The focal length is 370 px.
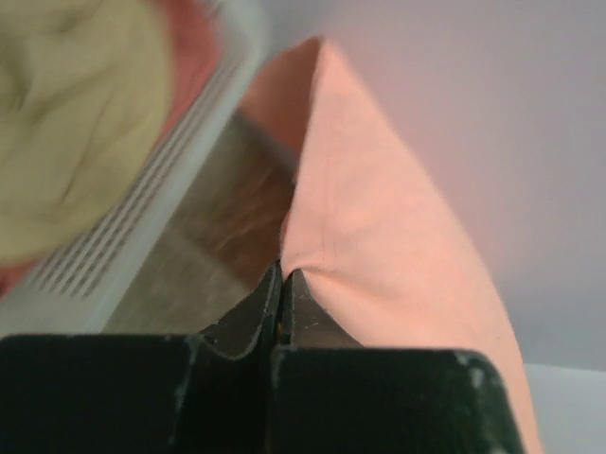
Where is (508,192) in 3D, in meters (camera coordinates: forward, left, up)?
(0.443, -0.250, 0.045)

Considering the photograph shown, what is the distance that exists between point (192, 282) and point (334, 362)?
1.257ft

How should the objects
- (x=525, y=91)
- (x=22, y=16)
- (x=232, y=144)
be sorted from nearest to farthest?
1. (x=22, y=16)
2. (x=525, y=91)
3. (x=232, y=144)

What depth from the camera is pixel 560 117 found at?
34.6cm

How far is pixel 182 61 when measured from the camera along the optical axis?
35.0 cm

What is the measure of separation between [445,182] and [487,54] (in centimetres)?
17.1

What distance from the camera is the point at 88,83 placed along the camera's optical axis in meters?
0.26

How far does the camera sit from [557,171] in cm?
39.6

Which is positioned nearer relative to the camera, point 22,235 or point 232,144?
point 22,235

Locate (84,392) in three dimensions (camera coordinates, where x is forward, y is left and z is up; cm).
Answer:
(3.1, 1.8, -1.4)

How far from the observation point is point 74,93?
0.26 metres

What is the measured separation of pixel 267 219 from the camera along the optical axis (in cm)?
48.9

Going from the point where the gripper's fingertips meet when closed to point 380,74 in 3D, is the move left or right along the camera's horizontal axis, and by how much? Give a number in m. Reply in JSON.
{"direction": "right", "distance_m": 0.084}

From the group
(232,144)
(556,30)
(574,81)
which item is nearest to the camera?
(556,30)

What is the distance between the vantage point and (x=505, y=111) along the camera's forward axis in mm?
358

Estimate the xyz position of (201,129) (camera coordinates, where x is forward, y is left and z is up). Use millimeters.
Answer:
(304, 82, 82)

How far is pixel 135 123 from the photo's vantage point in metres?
0.31

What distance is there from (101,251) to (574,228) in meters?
0.52

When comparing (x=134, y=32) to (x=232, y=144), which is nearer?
(x=134, y=32)

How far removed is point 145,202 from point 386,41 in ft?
0.84

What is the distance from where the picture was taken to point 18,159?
0.24 m

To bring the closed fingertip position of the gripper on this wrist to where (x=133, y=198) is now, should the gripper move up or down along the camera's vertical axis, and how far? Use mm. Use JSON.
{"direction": "up", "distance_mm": 41}

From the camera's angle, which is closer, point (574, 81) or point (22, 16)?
point (22, 16)

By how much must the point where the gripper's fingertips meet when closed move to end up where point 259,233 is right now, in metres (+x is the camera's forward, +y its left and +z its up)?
(0.327, 0.048, 0.013)

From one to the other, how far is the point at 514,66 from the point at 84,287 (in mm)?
382

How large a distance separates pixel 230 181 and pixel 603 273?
52.6cm

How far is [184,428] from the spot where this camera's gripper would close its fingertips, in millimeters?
114
